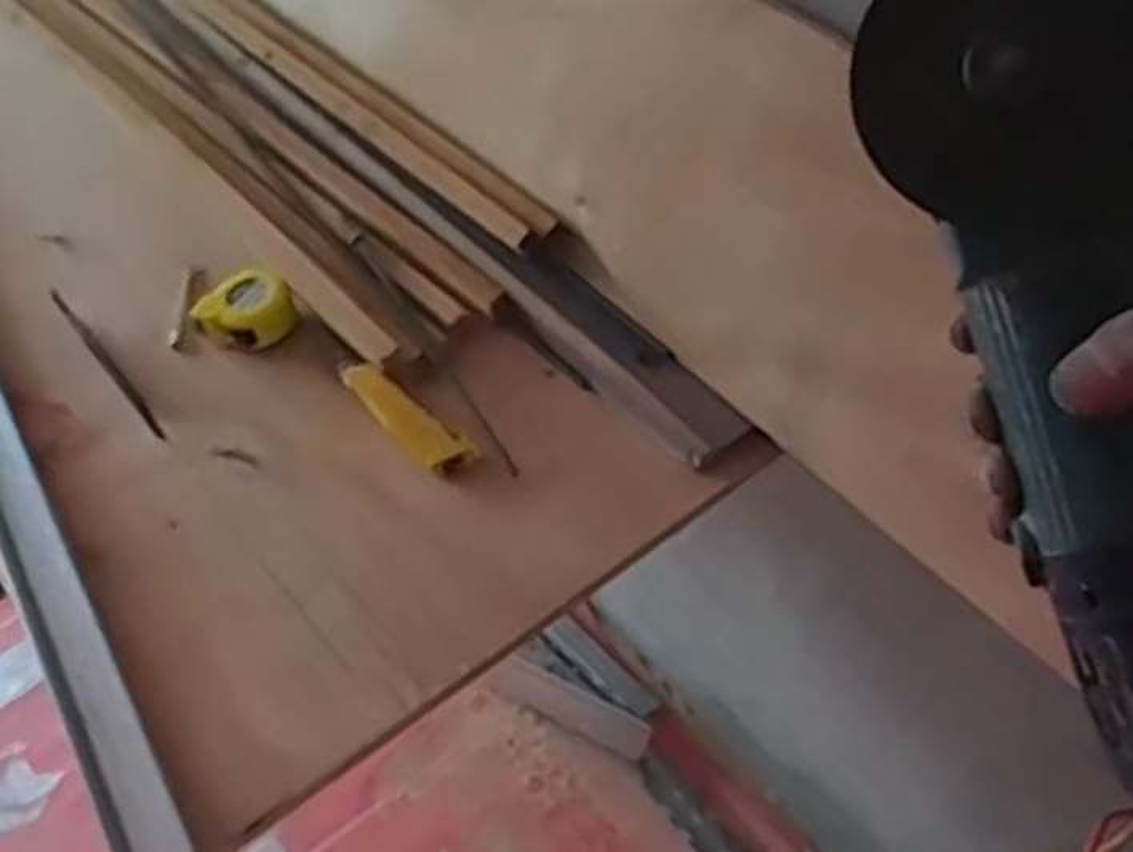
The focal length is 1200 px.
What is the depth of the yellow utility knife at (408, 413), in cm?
98.3
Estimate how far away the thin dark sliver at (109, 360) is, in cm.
105.3
